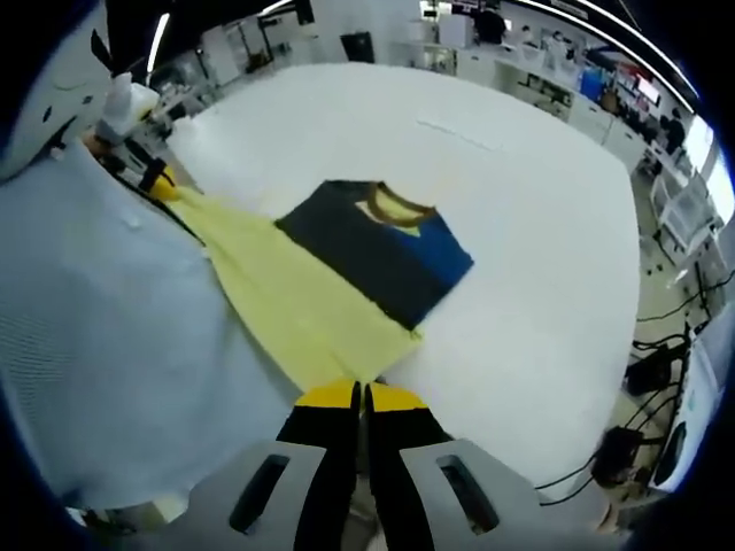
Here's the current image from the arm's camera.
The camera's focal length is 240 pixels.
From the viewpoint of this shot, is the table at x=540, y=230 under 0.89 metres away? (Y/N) Y
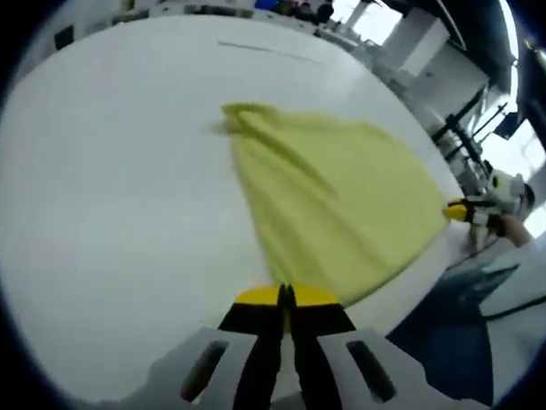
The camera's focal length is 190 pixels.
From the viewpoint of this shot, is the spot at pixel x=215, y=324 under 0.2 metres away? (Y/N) Y
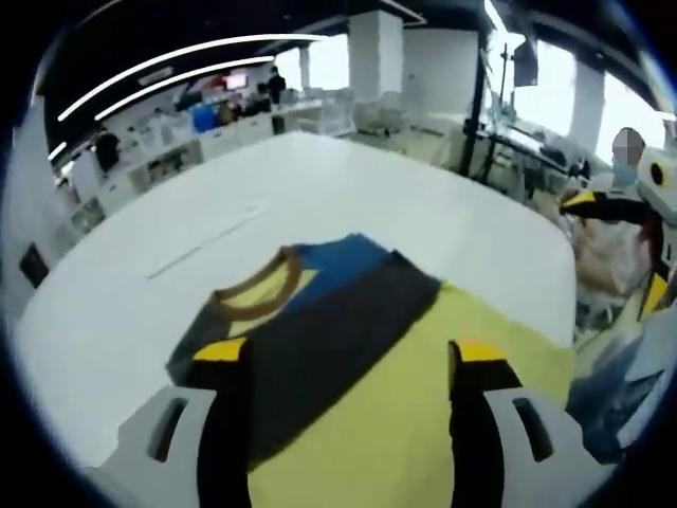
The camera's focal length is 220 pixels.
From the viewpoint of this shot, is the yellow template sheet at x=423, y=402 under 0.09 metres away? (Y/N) N
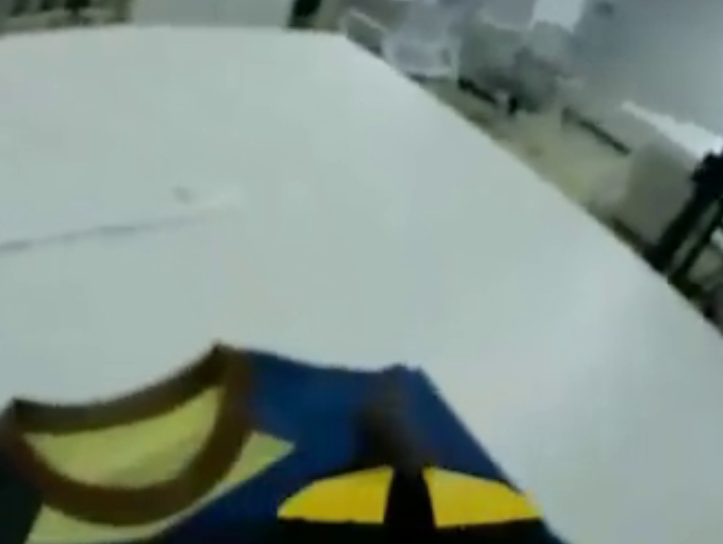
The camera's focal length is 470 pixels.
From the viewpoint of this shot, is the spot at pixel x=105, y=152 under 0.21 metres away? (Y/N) N
